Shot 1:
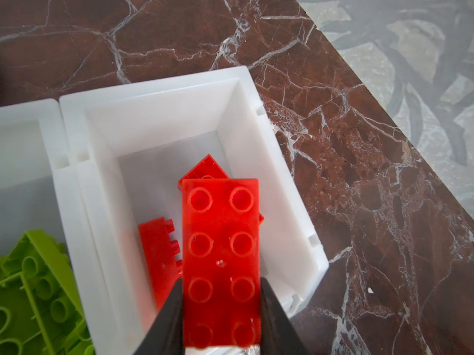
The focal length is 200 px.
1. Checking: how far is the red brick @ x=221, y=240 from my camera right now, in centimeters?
8 cm
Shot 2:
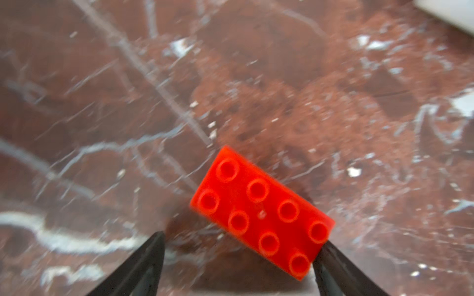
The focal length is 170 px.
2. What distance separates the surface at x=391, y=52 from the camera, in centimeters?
10 cm
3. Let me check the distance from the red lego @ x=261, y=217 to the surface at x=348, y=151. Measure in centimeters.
6 cm
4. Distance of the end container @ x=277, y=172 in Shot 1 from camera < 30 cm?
Yes
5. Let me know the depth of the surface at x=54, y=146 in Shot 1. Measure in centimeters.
10 cm
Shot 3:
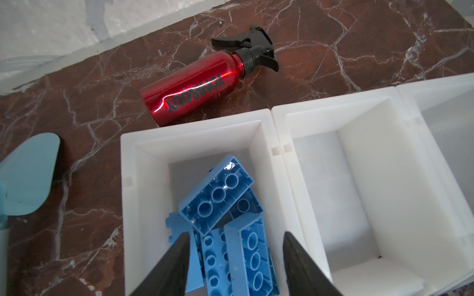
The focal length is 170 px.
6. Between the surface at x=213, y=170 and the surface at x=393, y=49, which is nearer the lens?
The surface at x=213, y=170
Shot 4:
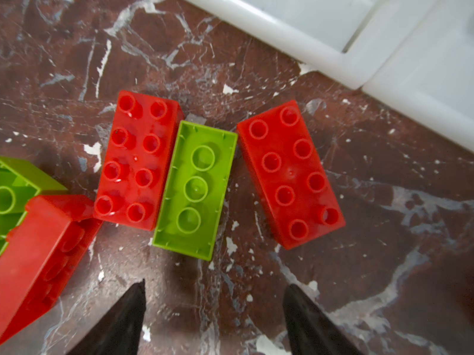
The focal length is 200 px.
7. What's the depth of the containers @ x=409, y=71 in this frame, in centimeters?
9 cm
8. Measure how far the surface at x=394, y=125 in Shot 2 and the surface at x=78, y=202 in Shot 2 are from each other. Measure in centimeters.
19 cm
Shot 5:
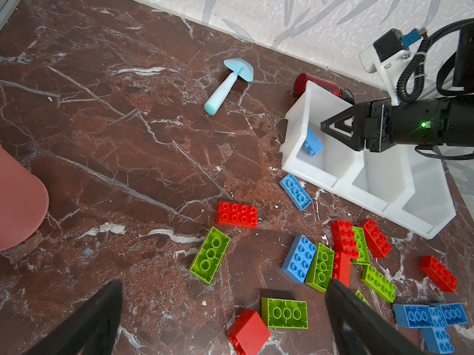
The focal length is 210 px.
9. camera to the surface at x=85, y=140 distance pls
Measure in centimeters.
29 cm
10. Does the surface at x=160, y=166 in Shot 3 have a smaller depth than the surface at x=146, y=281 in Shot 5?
Yes
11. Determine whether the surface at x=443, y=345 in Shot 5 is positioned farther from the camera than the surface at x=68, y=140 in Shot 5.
Yes
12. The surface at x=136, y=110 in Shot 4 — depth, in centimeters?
9 cm
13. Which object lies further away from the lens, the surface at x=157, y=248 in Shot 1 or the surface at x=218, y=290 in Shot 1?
The surface at x=157, y=248 in Shot 1
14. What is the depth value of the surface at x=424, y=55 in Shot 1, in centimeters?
29 cm
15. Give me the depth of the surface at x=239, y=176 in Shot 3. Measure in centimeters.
15 cm
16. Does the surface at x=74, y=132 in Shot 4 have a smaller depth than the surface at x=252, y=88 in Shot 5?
Yes
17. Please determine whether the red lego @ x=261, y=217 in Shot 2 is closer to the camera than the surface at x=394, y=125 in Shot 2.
Yes
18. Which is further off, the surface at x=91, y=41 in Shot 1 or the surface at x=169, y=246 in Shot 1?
The surface at x=91, y=41 in Shot 1
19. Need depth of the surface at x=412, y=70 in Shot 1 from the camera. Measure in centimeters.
31 cm
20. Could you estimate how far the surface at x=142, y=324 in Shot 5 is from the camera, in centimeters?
24 cm
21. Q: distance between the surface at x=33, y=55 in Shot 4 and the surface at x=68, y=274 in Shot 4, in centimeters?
13 cm
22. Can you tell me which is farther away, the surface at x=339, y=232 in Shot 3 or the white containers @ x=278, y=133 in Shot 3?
The surface at x=339, y=232 in Shot 3
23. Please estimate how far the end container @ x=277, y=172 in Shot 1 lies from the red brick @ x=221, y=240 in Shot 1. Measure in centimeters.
7 cm
